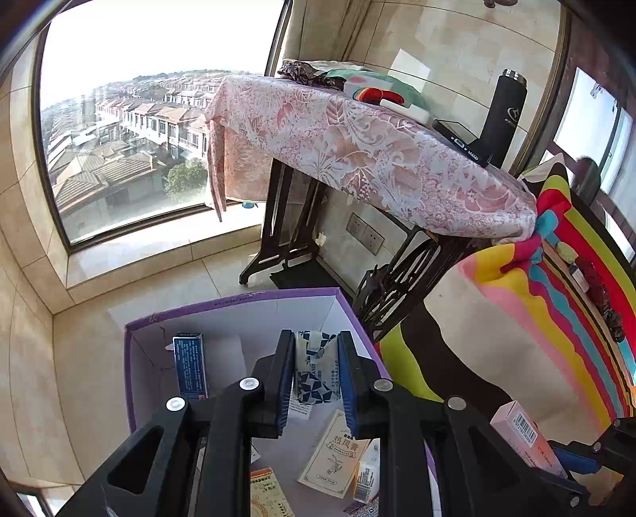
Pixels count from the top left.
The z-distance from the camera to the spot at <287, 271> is 0.98 m.
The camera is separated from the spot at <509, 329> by 0.15 m.
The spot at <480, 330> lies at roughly 0.17 m from the camera.
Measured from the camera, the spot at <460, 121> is 0.48 m away.
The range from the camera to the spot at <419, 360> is 0.23 m.
